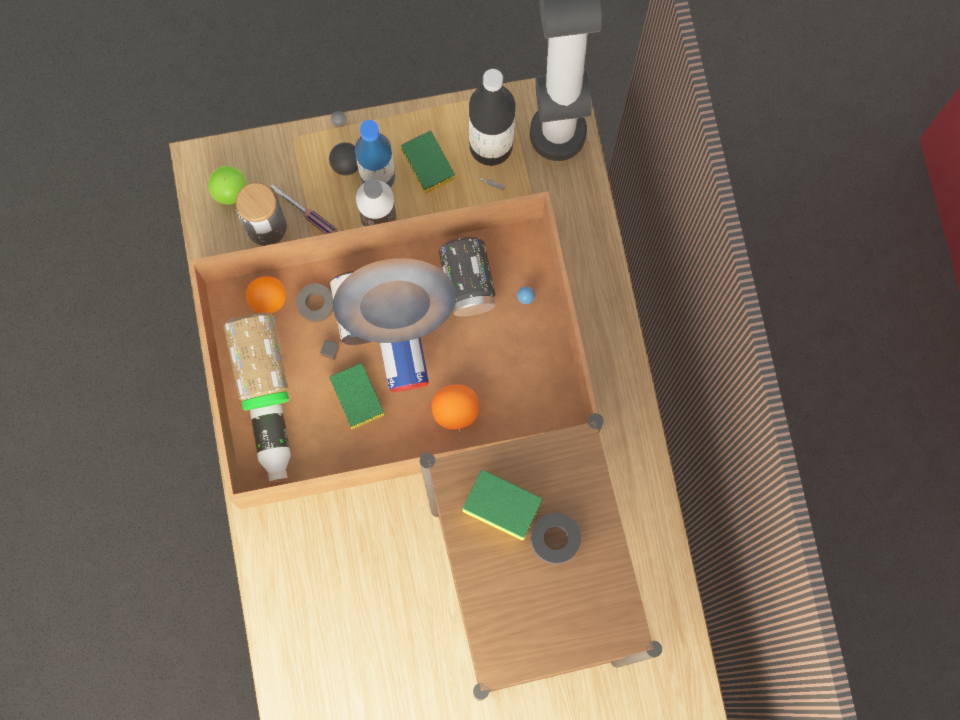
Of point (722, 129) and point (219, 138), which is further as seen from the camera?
point (722, 129)

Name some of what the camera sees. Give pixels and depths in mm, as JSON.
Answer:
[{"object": "ball", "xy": [526, 295], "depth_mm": 2672}, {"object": "sponge", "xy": [356, 395], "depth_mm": 2637}]

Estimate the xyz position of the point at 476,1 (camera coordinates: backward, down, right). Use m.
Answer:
(-3.667, -0.826, -0.008)

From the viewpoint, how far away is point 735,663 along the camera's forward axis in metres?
2.958

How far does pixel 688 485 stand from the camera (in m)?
3.118

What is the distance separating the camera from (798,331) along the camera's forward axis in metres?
3.502

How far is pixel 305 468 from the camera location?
2.638m

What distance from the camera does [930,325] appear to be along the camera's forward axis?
350.6cm

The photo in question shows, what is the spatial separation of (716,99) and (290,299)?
134.9 centimetres

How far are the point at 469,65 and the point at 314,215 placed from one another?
3.428 feet

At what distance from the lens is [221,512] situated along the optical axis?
341.3 cm

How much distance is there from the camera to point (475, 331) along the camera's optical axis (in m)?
2.689

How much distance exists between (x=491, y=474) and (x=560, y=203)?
2.654ft

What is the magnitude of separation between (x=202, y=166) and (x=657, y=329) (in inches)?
37.70

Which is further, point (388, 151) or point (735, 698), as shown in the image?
point (735, 698)

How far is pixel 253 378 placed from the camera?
2531 millimetres

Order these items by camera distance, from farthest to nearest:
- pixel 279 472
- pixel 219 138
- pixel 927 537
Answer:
pixel 927 537 → pixel 219 138 → pixel 279 472

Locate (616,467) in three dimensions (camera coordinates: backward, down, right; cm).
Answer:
(-264.3, 17.9, 22.7)
